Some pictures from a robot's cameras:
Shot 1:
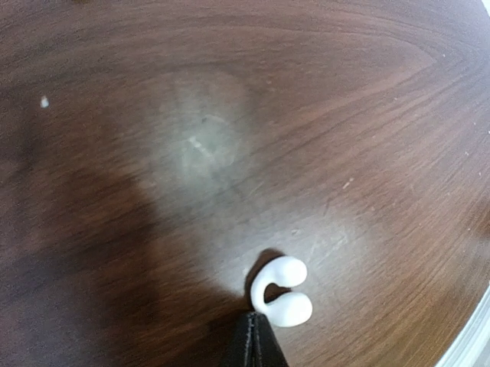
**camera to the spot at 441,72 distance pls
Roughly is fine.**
16 cm

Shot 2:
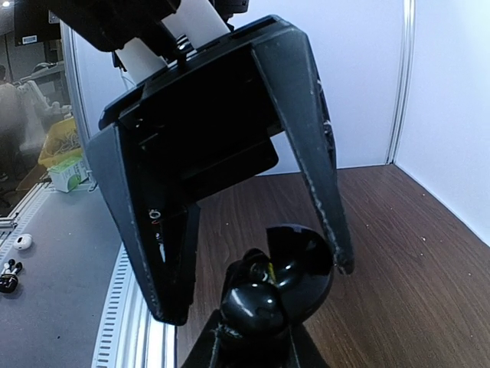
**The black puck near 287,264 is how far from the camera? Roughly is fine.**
8 cm

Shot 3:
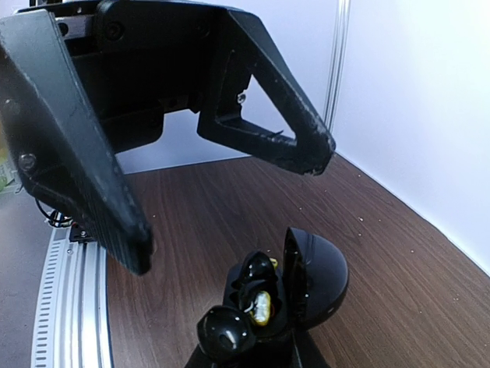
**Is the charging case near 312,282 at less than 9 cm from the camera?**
Yes

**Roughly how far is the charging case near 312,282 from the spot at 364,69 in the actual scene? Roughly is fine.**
81 cm

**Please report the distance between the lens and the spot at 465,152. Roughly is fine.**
45 cm

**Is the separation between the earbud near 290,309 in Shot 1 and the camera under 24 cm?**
Yes

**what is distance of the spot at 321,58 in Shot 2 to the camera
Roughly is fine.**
66 cm

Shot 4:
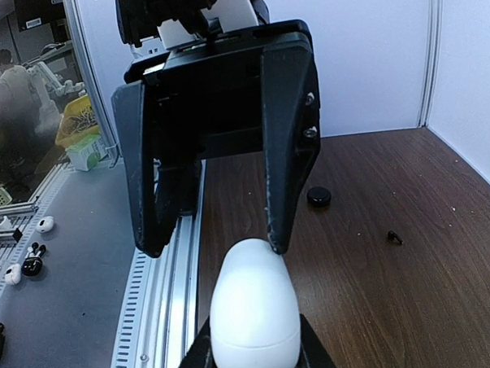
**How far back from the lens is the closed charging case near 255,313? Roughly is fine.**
6 cm

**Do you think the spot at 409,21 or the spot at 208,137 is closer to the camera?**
The spot at 208,137

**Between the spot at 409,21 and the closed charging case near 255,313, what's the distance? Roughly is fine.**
88 cm

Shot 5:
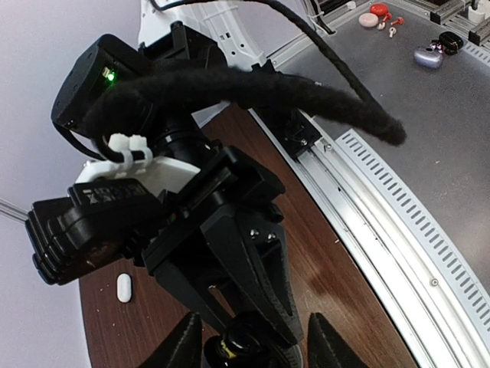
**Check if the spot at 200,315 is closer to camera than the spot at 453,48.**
Yes

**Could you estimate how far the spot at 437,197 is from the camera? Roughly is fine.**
31 cm

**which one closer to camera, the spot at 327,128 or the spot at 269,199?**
The spot at 269,199

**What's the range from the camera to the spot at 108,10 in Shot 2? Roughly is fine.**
6 cm

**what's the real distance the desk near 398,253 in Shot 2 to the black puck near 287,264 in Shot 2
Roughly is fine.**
49 cm

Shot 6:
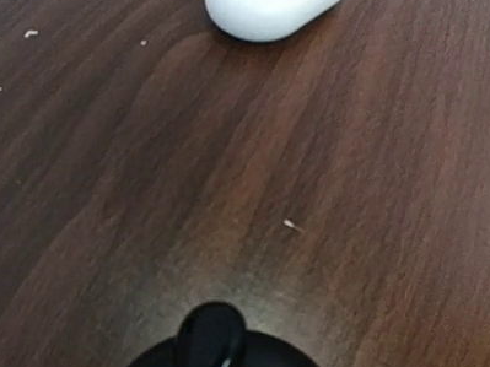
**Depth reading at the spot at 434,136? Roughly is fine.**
14 cm

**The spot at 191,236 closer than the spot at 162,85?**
Yes

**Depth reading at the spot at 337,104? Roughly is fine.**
14 cm

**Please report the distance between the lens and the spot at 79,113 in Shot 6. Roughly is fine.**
13 cm

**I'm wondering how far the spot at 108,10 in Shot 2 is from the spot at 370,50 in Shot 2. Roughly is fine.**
82 cm

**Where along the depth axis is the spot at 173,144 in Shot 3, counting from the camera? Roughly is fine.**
71 cm

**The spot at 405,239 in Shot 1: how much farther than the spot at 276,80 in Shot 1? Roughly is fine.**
3 cm

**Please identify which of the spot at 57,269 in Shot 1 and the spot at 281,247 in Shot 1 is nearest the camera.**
The spot at 57,269 in Shot 1

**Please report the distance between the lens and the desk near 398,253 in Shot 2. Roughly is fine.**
46 cm

